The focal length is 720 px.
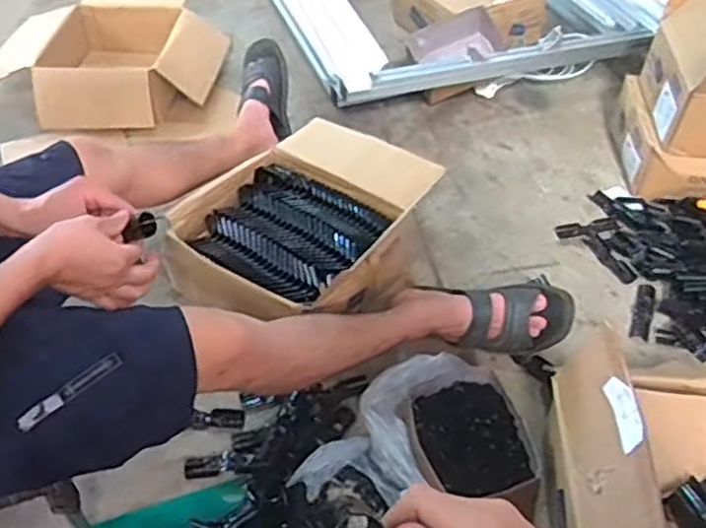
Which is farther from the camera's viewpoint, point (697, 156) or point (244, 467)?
point (697, 156)

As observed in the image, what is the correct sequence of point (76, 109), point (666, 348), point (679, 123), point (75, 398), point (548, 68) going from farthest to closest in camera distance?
point (548, 68), point (76, 109), point (679, 123), point (666, 348), point (75, 398)

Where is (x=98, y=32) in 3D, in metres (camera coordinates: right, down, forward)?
(-0.639, -0.583, 1.818)

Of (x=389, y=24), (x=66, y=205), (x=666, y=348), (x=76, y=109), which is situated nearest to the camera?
(x=66, y=205)

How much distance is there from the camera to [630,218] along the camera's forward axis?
1412 mm

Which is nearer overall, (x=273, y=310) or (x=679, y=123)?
(x=273, y=310)

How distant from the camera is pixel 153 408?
0.82 meters

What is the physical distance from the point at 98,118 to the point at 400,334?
2.949ft

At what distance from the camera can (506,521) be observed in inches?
15.69

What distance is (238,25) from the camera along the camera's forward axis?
183.7 centimetres

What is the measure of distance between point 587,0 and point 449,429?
4.378 ft

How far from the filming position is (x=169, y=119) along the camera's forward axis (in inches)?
63.93

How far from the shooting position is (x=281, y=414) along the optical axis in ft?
3.50

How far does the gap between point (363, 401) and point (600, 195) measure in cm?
72.2

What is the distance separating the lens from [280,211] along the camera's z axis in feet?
4.24

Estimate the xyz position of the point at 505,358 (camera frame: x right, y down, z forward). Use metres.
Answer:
(0.244, 0.151, 1.159)

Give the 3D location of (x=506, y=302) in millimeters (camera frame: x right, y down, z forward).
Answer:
(238, 60, 1123)

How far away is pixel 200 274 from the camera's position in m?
1.18

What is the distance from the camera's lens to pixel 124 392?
0.80m

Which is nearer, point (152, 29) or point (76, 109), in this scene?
point (76, 109)

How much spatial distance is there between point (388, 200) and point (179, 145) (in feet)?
1.34

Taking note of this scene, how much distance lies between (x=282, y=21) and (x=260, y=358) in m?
1.28

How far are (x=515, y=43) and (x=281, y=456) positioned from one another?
124.3cm
